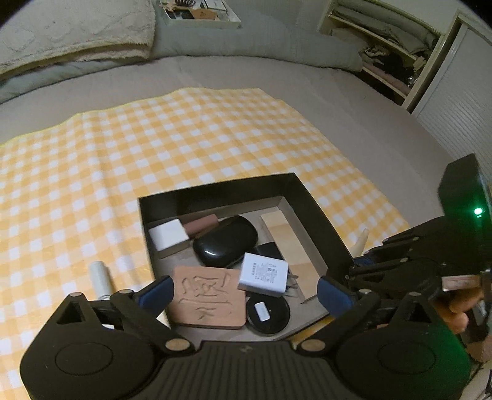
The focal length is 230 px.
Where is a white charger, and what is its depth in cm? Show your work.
Position in the image: (264, 273)
Opposite edges: (240, 270), (287, 279)
Span in the image = √((287 - 240)² + (279 - 270)²) = 48 px
Real span ≈ 4.6 cm
Depth = focal length × real span / span in the image = 230 × 4.6 / 48 = 22.0 cm
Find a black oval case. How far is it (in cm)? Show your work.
Position in the image: (226, 242)
Opposite edges: (215, 227), (238, 260)
Span in the image = √((238 - 215)² + (260 - 227)²) = 40 px
Real span ≈ 4.6 cm
Depth = focal length × real span / span in the image = 230 × 4.6 / 40 = 26.4 cm
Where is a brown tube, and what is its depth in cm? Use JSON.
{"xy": [201, 223], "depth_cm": 26.6}
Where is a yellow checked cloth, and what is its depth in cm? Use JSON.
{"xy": [153, 147], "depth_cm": 35.1}
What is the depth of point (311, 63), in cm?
93.5
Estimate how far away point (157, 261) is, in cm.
24.2
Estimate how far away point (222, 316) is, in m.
0.208
